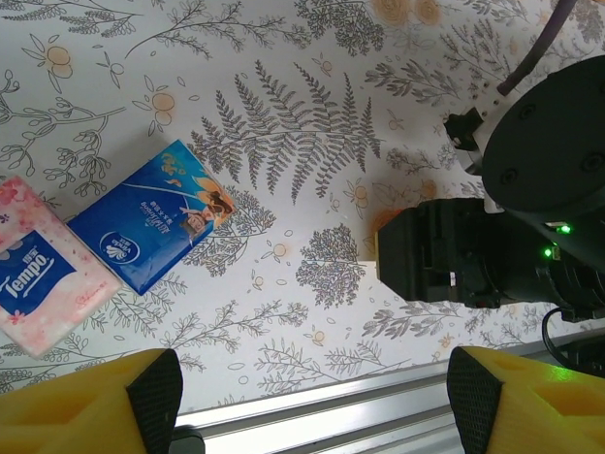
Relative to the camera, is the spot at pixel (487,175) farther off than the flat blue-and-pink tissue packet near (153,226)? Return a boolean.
False
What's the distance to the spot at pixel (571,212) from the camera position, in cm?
Around 11.7 centimetres.
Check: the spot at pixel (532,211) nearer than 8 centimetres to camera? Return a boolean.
False
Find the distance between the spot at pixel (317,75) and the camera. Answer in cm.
Looks like 28.2 centimetres.
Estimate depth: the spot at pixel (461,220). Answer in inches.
8.4 inches.
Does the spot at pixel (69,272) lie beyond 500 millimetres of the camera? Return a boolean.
False
